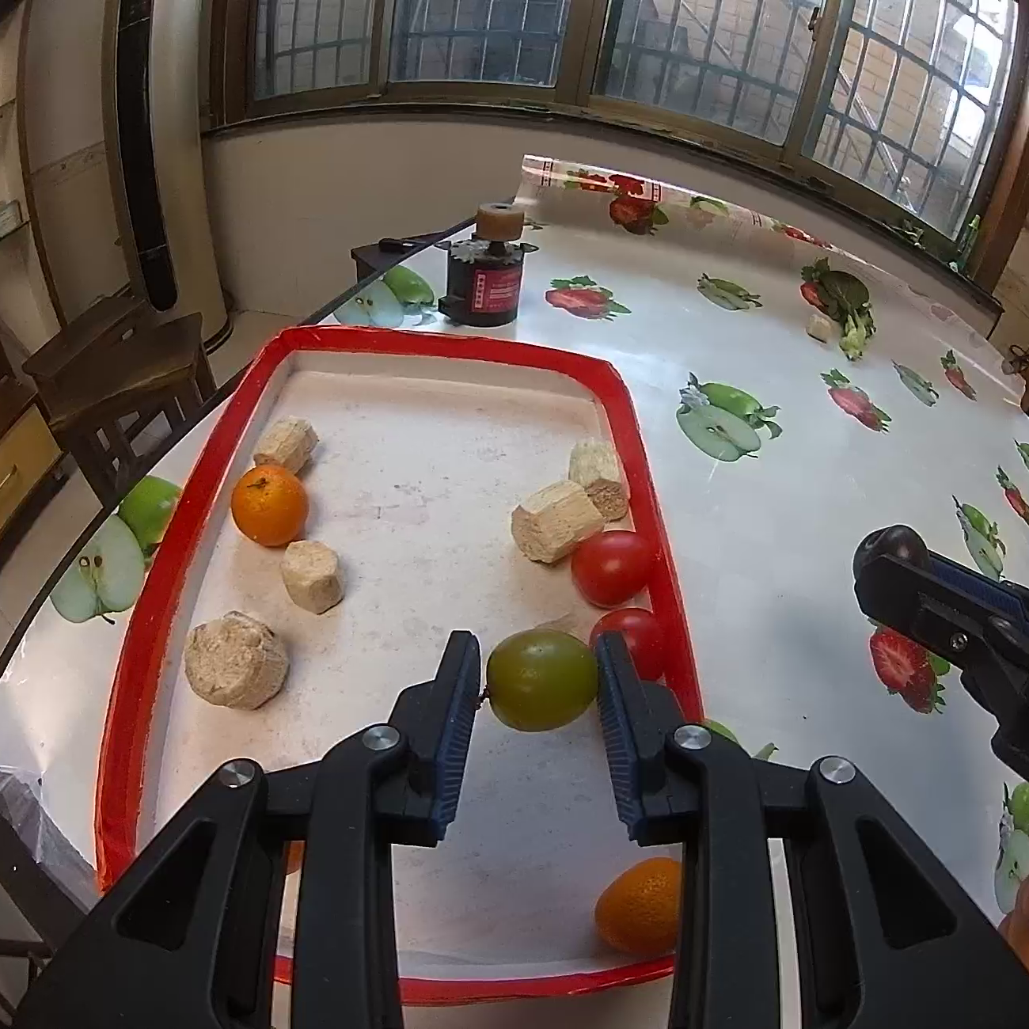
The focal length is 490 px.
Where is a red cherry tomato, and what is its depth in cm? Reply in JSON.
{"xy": [613, 562], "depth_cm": 19.3}
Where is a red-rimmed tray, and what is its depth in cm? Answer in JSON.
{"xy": [385, 366], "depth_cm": 27.2}
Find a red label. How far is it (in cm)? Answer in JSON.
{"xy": [495, 287], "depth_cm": 32.5}
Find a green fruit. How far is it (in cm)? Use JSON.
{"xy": [543, 677], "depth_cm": 10.7}
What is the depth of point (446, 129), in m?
1.063
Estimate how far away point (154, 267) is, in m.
1.142
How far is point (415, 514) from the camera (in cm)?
21.9
